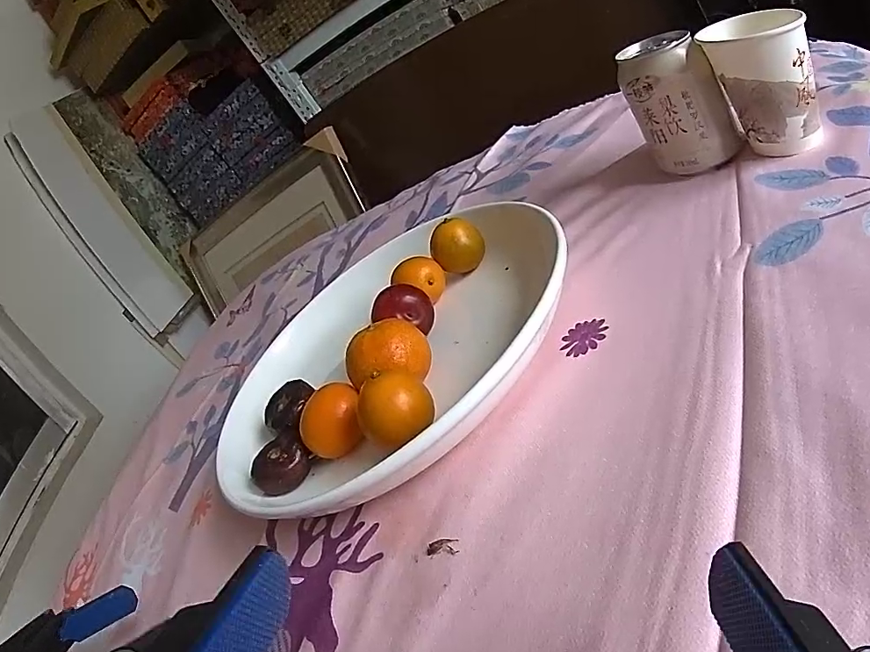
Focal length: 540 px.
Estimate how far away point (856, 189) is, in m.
0.22
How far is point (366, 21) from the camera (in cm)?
100.7
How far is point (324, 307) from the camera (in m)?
0.41
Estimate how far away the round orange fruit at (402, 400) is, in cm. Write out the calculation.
Real span ≈ 3.5 cm
Edges: (362, 427), (424, 386)
Apparent span = √((424 - 362)² + (427 - 386)²) = 74 px
Depth = focal length × real span / apparent span = 540 × 3.5 / 74 = 25.5 cm
